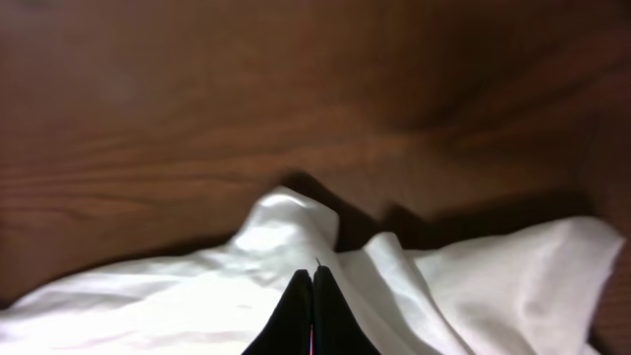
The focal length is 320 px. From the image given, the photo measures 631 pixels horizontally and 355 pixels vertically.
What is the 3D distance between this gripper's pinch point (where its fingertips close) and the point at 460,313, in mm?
107

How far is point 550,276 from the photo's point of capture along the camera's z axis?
154mm

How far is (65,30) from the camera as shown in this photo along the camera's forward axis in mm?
312

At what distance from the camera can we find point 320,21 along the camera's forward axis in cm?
22.5

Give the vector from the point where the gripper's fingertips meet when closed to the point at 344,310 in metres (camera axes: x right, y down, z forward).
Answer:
(0.007, -0.006, -0.026)

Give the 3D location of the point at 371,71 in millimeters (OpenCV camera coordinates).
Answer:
(39, -70, 213)

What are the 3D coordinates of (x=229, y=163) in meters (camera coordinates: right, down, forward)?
(-0.064, -0.010, 0.247)

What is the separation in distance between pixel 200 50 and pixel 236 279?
18.1 cm

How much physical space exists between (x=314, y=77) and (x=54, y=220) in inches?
11.45

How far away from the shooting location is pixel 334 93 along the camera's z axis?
221mm

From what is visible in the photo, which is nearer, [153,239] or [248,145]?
[248,145]

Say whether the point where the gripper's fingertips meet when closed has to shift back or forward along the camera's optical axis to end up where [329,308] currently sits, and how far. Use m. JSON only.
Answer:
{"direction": "back", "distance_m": 0.026}

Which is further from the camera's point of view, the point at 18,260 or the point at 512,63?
the point at 18,260

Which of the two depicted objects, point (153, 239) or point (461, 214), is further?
point (153, 239)

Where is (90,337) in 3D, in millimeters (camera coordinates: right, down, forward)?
(-180, 131, 256)

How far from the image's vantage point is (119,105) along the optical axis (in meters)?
0.286

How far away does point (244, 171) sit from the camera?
9.54 inches

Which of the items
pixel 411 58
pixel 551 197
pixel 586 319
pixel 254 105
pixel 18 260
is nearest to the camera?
pixel 586 319

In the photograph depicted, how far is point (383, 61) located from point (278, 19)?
0.086 metres

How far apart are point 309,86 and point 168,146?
0.131 metres

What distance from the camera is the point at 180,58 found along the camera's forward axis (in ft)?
0.868

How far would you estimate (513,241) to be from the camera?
6.49 inches

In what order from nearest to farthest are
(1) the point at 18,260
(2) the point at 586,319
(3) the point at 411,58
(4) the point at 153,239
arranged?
1. (2) the point at 586,319
2. (3) the point at 411,58
3. (4) the point at 153,239
4. (1) the point at 18,260

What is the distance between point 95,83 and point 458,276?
339 millimetres

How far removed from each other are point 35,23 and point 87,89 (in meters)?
0.108

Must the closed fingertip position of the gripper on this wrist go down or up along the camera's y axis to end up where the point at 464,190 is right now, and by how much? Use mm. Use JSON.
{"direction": "up", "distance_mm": 26}

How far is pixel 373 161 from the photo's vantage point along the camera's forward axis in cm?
21.1
